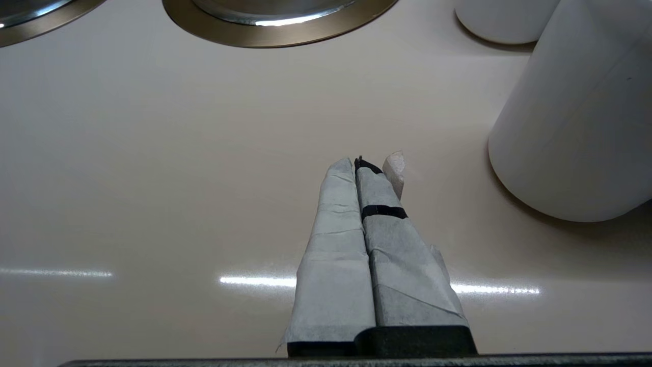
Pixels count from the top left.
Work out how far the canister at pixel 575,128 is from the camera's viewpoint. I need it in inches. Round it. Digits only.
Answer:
5
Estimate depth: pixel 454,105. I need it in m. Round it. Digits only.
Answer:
0.23
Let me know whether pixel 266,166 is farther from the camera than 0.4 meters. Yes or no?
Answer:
no
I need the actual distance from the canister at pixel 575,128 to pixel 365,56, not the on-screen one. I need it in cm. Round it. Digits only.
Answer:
16
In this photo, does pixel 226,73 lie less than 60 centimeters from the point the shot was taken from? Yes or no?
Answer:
yes
